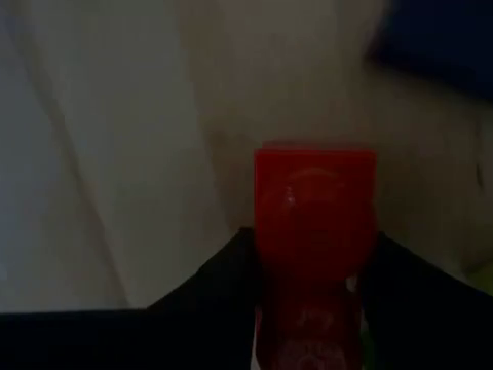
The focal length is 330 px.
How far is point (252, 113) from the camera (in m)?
0.11
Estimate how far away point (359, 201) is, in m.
0.07
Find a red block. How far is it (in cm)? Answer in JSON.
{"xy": [314, 231], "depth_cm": 7.2}
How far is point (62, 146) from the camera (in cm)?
11.6
